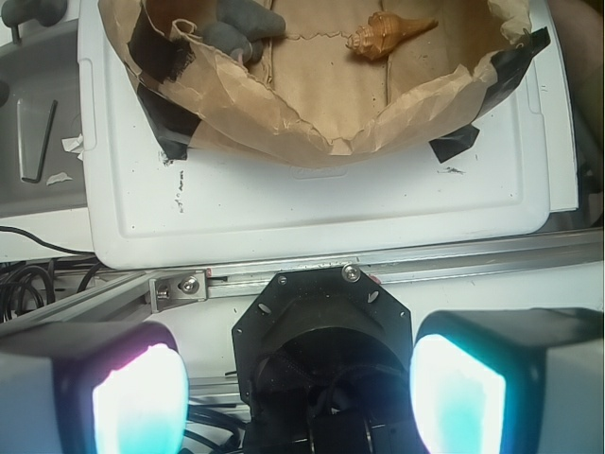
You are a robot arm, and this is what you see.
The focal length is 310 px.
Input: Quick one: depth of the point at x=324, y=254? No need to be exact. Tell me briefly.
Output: Depth: 26 centimetres.
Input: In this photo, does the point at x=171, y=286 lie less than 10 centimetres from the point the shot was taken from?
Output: No
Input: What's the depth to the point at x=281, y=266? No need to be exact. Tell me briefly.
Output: 26 centimetres from the camera.
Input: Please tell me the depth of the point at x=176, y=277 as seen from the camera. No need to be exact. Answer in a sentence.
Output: The depth is 26 centimetres.
